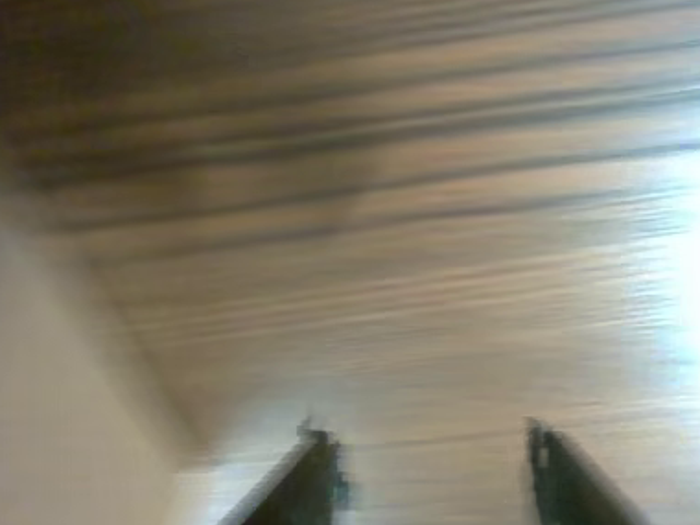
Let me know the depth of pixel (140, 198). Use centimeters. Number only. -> 13.6
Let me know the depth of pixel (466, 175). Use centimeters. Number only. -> 12.2
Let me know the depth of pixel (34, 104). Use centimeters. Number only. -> 12.8
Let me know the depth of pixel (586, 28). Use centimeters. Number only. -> 10.3
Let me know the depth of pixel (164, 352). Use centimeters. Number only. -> 16.0
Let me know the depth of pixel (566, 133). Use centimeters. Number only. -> 11.4
